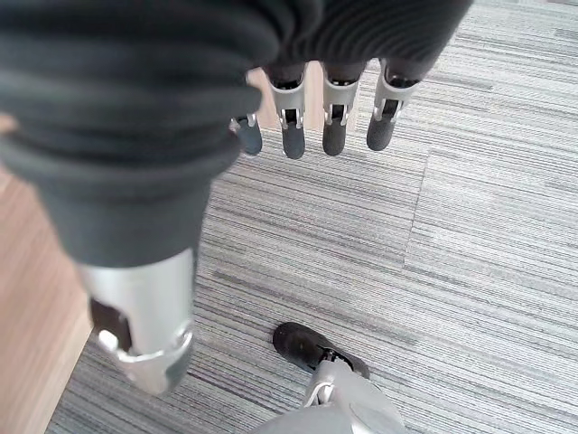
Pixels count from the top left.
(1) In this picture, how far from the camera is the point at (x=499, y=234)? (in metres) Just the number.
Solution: 0.528
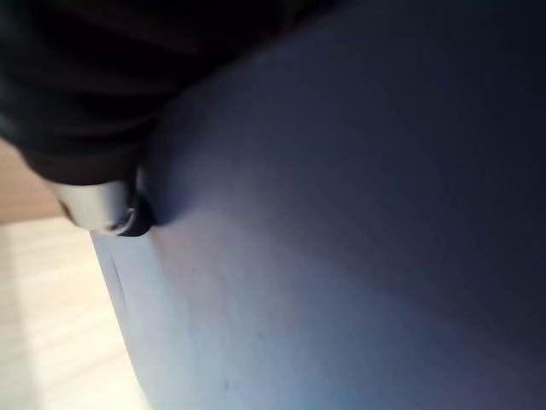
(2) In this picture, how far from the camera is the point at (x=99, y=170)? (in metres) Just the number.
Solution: 0.070
